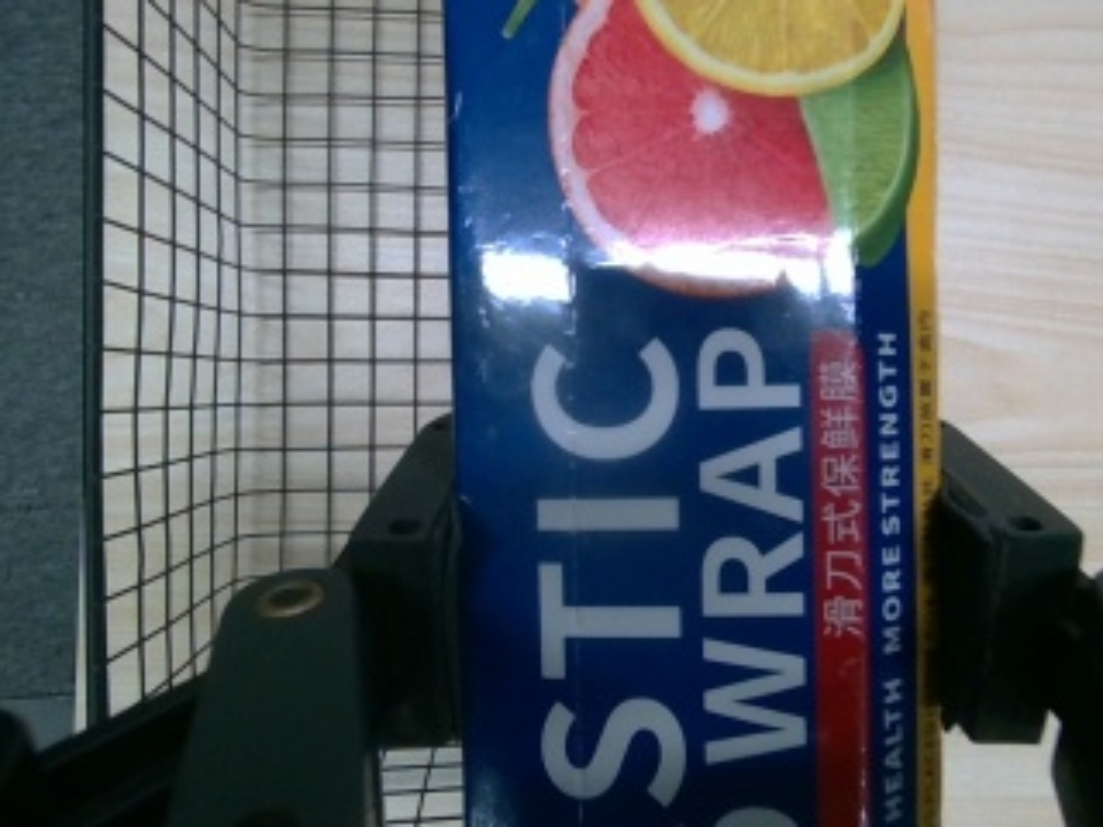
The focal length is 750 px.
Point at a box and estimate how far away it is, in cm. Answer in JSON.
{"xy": [694, 156], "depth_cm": 7.3}
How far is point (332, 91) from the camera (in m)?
0.219
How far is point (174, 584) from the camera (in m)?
0.215
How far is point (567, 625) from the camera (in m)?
0.074
